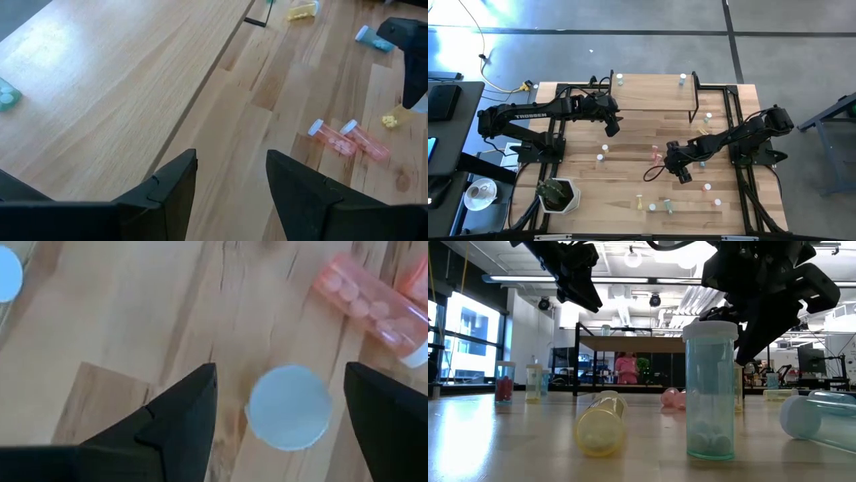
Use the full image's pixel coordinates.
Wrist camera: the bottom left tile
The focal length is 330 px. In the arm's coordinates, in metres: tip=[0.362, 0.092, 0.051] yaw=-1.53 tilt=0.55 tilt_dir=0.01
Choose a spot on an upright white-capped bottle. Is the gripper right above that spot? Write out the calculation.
Upright white-capped bottle: pixel (290, 406)
Going straight down, the gripper lands at: (286, 375)
Gap right in the picture ≈ 0.002 m
Gap up in the picture ≈ -0.010 m
Picture right, in the arm's axes = (cos(yaw), sin(yaw)) = (cos(-1.53), sin(-1.53)) = (0.041, -0.999)
Picture up, in the arm's axes = (-sin(yaw), cos(yaw)) = (0.999, 0.041)
Move = gap right × picture right + gap up × picture up = 0.002 × (0.041, -0.999) + (-0.010) × (0.999, 0.041) = (-0.010, -0.002) m
Target = tip + move = (0.362, 0.092) + (-0.010, -0.002) = (0.352, 0.090) m
Length of the move = √((-0.010)² + (-0.002)²) = 0.010 m
Lined up (within 0.02 m)? 0.010 < 0.02, so yes
